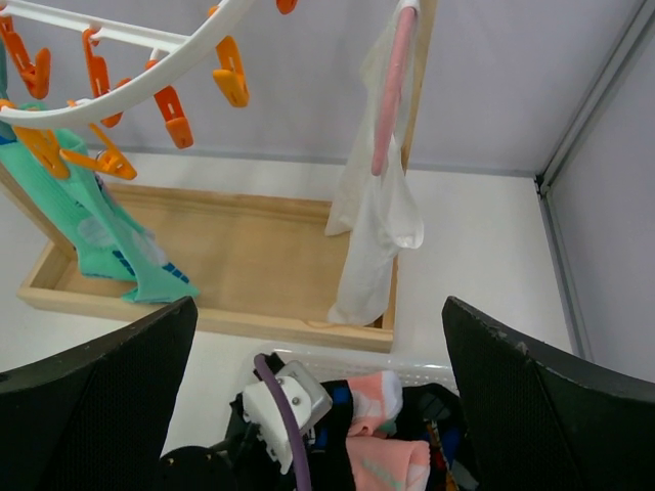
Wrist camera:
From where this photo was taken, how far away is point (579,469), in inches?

2.8 inches

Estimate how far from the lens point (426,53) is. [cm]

30.9 centimetres

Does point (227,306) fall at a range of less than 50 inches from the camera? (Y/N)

Y

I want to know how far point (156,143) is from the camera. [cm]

85.9 centimetres

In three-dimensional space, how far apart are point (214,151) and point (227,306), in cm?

37.2 centimetres

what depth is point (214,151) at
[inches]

33.1 inches

